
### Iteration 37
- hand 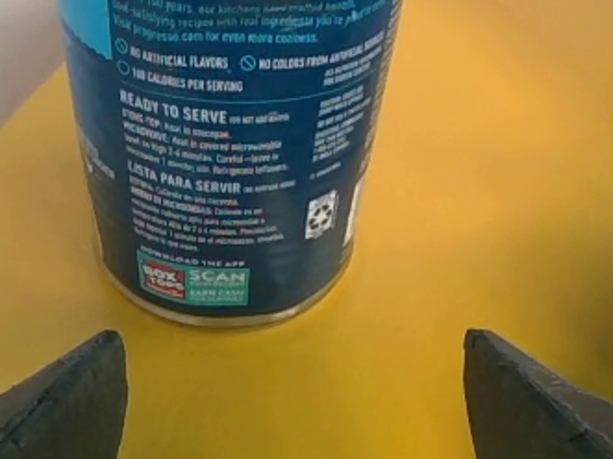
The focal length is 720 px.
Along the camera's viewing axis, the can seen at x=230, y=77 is 15.9 centimeters out.

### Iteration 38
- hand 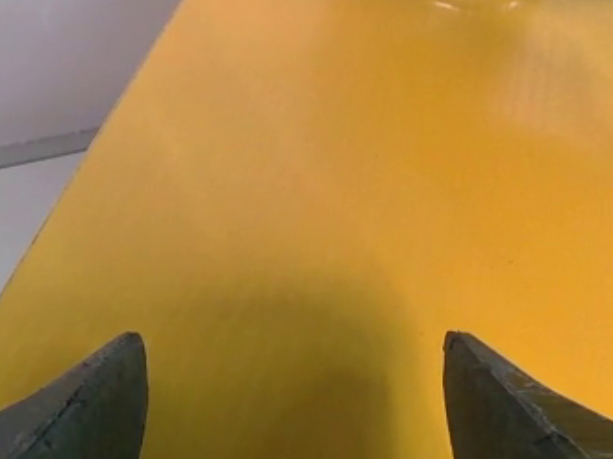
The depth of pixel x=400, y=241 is 18.3 centimeters.
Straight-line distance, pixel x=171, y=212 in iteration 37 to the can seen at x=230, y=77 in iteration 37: 4.4 centimeters.

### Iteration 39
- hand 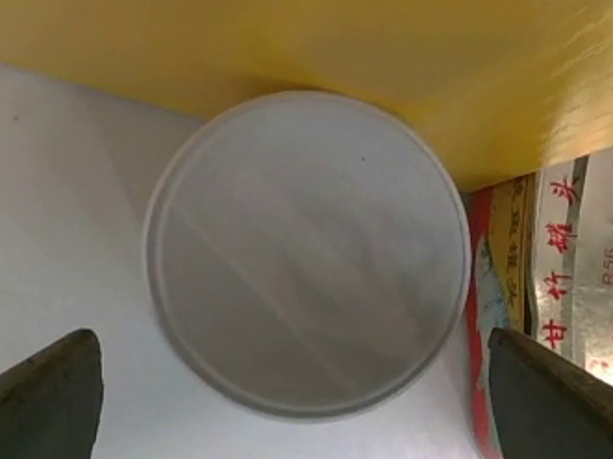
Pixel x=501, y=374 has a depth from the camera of 14.1 centimeters.
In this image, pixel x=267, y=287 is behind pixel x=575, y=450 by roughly 4.3 centimeters.
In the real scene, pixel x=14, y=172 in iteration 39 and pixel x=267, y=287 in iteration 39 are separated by 10.2 centimeters, point to point.

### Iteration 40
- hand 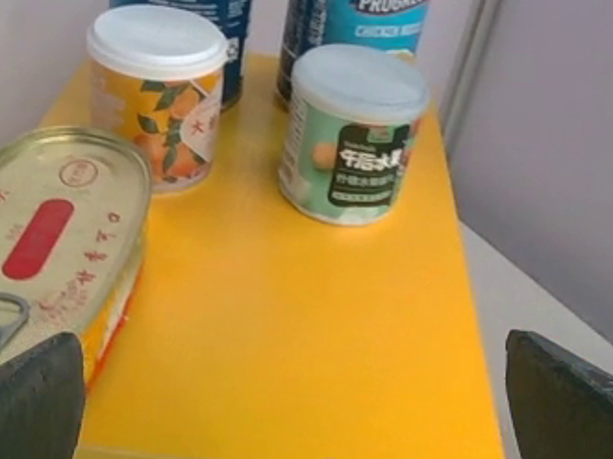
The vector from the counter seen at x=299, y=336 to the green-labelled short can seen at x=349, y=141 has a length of 9.8 centimeters.
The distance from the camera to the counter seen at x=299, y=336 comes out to 30.6 centimeters.
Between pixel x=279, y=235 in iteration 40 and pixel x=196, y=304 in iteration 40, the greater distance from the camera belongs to pixel x=279, y=235 in iteration 40.
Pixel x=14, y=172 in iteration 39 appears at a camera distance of 20.7 centimeters.
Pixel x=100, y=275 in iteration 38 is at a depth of 16.6 centimeters.
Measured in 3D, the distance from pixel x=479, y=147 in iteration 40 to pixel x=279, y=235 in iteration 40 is 72.7 centimeters.
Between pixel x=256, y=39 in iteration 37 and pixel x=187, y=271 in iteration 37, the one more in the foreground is pixel x=256, y=39 in iteration 37.
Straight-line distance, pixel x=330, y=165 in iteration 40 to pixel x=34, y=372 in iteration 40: 24.8 centimeters.
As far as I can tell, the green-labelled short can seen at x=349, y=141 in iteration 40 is 34.6 centimeters from the camera.
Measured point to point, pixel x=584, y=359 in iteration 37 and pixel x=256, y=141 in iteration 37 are 12.4 centimeters apart.
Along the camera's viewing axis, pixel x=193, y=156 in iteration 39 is 14.6 centimeters out.
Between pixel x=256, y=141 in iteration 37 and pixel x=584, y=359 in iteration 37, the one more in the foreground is pixel x=256, y=141 in iteration 37.
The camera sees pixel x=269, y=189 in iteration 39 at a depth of 14.6 centimeters.
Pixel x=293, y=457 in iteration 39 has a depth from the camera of 21.1 centimeters.
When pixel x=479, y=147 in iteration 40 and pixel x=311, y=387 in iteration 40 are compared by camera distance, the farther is pixel x=479, y=147 in iteration 40.
